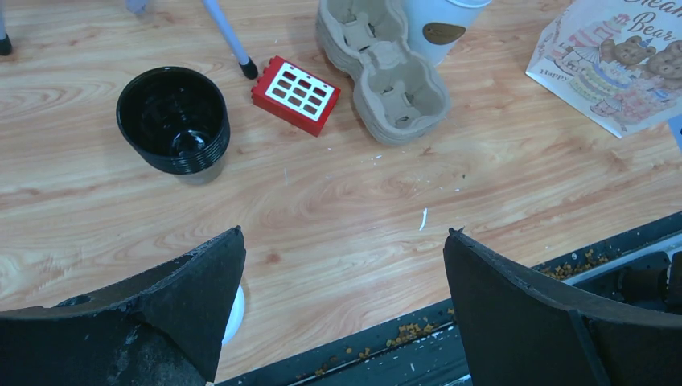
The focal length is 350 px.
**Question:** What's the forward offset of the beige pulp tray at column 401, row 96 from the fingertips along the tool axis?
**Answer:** Roughly 32.1 centimeters

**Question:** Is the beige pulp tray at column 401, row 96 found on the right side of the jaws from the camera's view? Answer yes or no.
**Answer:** Yes

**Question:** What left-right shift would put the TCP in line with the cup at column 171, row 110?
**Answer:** 17.9 centimeters left

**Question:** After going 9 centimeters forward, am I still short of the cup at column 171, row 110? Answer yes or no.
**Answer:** Yes

